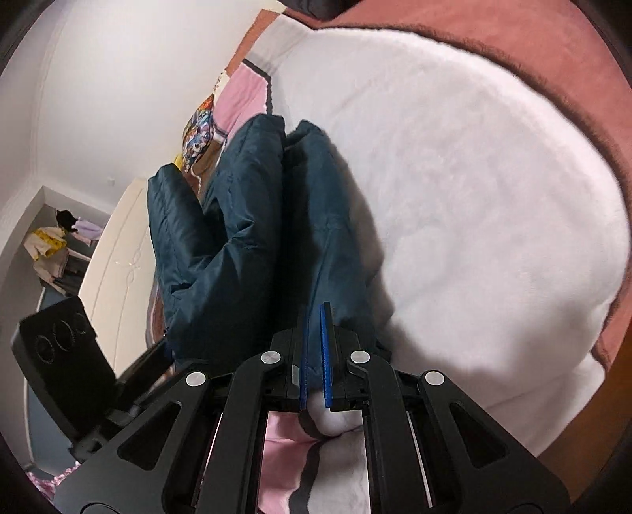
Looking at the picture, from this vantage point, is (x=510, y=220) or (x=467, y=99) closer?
(x=510, y=220)

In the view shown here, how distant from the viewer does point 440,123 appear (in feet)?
0.58

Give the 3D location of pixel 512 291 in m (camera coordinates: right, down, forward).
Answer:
(0.109, 0.022, 0.097)

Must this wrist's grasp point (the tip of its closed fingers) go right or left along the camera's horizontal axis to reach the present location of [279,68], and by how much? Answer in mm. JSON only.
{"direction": "left", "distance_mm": 157}

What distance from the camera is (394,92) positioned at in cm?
23.6

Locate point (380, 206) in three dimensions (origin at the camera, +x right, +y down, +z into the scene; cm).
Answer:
(6.0, -4.0, 20.5)

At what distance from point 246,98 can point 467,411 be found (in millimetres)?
1369

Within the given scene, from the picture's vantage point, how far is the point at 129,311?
42.24 inches

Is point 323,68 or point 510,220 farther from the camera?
point 323,68

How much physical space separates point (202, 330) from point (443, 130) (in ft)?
0.81

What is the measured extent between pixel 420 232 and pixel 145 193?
2125 millimetres

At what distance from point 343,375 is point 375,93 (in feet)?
1.07

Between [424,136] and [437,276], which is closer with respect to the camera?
[437,276]

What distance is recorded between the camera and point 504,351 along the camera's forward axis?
91 mm

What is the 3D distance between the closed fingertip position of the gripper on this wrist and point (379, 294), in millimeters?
68

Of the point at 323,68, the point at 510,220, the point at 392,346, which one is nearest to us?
the point at 510,220

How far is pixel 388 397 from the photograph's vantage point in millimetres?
61

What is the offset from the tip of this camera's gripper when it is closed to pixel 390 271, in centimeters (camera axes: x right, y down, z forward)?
(5.7, -2.2, 4.7)

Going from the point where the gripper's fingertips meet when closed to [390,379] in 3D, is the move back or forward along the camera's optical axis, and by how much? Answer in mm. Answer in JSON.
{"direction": "back", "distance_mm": 60}

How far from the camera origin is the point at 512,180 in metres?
0.12

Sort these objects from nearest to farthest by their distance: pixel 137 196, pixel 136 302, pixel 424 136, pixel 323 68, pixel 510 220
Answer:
pixel 510 220 → pixel 424 136 → pixel 323 68 → pixel 136 302 → pixel 137 196

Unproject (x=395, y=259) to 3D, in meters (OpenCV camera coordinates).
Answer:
(0.062, 0.006, 0.174)

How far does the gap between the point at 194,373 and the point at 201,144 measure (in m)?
1.45

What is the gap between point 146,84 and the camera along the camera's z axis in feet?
3.55

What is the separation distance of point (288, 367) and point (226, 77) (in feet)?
5.27

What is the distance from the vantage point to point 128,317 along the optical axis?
1.05 meters

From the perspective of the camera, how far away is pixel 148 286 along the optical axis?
4.064 ft
